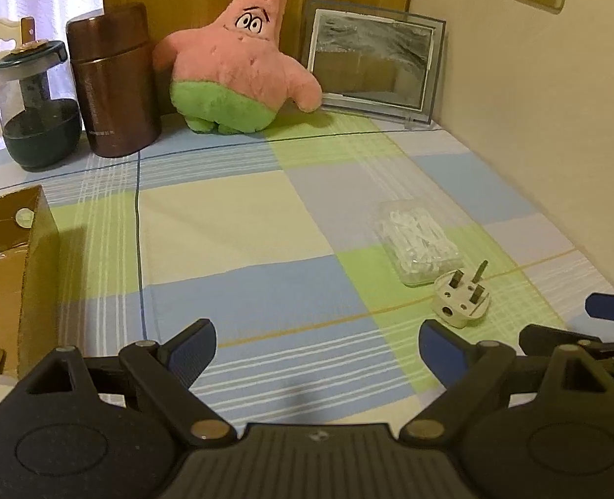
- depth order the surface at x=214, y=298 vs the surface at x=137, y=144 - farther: surface at x=137, y=144
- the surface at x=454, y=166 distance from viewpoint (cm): 46.3
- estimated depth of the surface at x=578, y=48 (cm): 28.6
